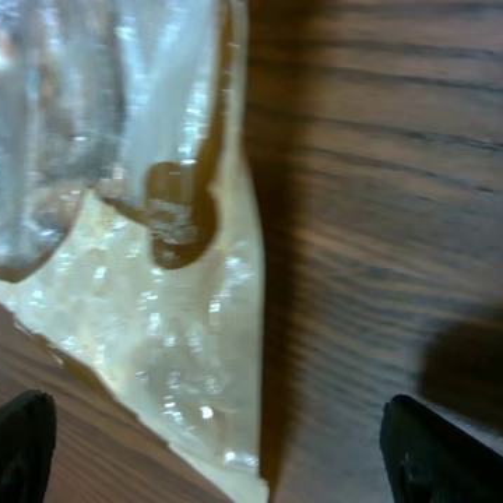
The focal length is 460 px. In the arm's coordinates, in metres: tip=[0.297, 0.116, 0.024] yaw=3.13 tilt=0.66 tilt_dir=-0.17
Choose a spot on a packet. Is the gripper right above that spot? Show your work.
Packet: at (118, 239)
Where the gripper would land: (254, 386)
Gap right in the image: about -0.038 m
Gap up in the image: about 0.030 m
Image right, in the arm's axes = (cos(yaw), sin(yaw)) = (cos(3.13), sin(3.13)) = (-1.000, 0.012)
Image up, in the arm's axes = (-sin(yaw), cos(yaw)) = (-0.012, -1.000)
Move = gap right * image right + gap up * image up = -0.038 * (-1.000, 0.012) + 0.030 * (-0.012, -1.000) = (0.038, -0.030) m
New position = tip + move = (0.297, 0.116) + (0.038, -0.030) = (0.335, 0.086) m
Distance to move = sqrt(0.038^2 + (-0.030)^2) = 0.048 m
Lined up (within 0.02 m)? 0.048 >= 0.02, so no
